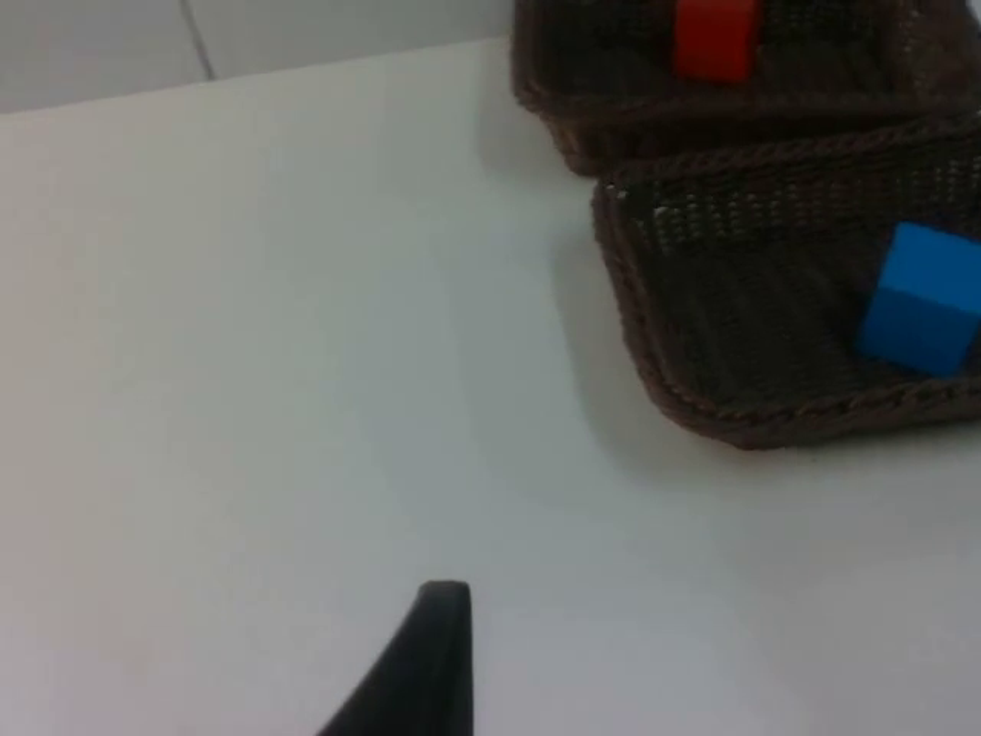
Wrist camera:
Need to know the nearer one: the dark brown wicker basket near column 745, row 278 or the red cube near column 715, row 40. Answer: dark brown wicker basket
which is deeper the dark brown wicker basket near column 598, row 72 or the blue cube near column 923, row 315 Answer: dark brown wicker basket
